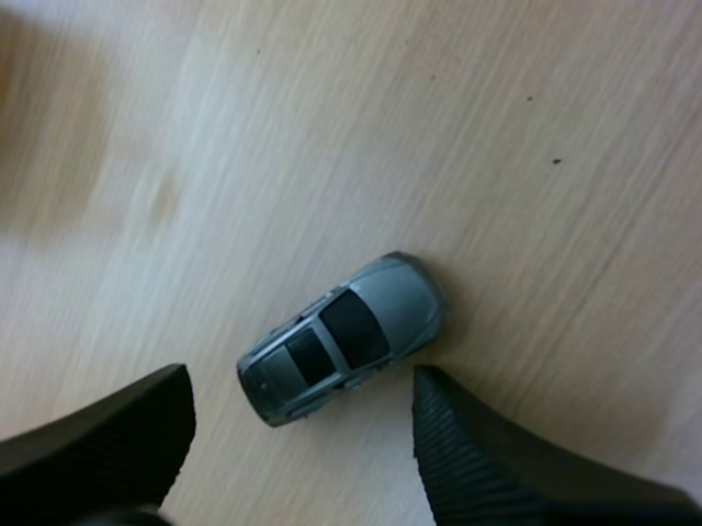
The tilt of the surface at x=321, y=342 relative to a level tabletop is 4°.
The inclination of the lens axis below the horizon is 70°.
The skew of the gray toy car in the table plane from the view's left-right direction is 35°.
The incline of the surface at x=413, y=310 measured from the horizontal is 21°.
